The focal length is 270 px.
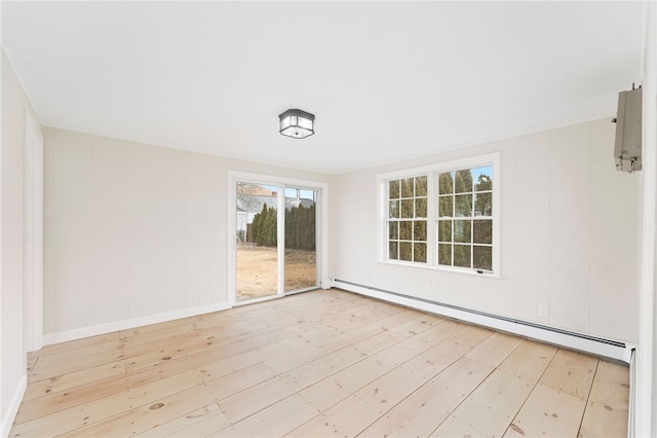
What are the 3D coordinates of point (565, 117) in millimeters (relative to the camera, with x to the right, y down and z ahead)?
(2492, -1065, 2836)

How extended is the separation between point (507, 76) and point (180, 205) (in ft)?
13.6

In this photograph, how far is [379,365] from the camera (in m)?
2.62

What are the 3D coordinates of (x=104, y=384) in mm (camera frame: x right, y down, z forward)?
(-1923, 1413, 2309)

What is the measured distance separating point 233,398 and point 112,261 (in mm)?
2551

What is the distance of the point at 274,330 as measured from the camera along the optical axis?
348 centimetres

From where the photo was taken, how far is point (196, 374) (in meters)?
2.45

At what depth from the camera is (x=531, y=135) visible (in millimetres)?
3252

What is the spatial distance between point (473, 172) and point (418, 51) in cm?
256

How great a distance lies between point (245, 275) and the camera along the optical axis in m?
4.69

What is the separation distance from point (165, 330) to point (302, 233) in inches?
110

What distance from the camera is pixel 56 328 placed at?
3092 mm

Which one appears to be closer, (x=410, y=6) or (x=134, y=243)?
(x=410, y=6)

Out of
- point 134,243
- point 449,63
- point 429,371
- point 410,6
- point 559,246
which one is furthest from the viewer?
point 134,243

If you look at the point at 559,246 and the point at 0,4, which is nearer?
the point at 0,4

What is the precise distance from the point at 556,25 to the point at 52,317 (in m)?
5.21

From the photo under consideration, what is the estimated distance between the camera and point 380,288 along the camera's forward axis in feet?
16.1

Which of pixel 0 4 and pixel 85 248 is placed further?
pixel 85 248

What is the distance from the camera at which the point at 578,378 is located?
239cm

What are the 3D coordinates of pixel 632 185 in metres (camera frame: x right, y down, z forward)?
(2.96, -0.32, 2.62)

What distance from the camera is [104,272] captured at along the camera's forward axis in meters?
3.38

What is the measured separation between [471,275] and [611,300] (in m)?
1.33

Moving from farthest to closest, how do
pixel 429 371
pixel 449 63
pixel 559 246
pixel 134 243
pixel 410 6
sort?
pixel 134 243 → pixel 559 246 → pixel 429 371 → pixel 449 63 → pixel 410 6
